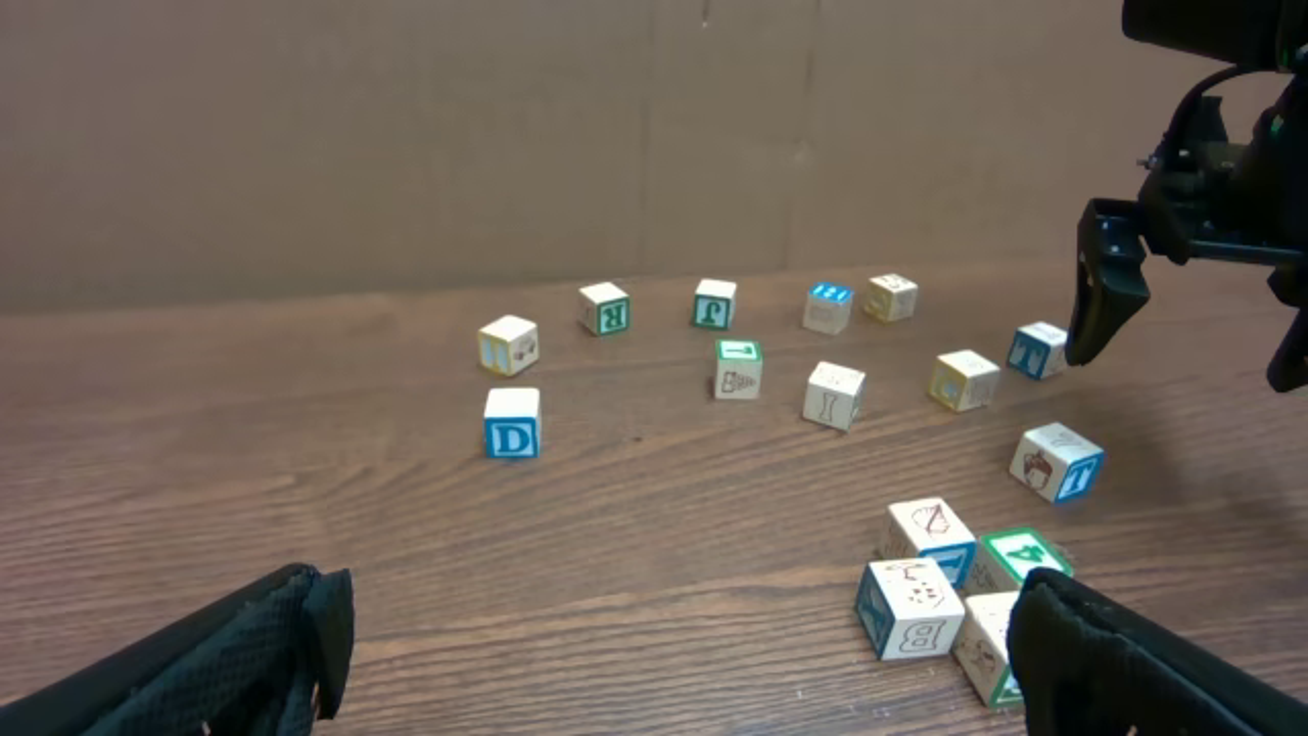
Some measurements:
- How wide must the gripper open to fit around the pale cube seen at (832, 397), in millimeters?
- About 33 millimeters.
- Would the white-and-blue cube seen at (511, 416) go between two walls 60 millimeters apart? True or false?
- True.
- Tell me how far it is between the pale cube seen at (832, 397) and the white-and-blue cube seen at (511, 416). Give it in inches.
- About 7.8 inches.
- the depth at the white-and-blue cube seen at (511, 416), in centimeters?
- About 37.6 centimeters.
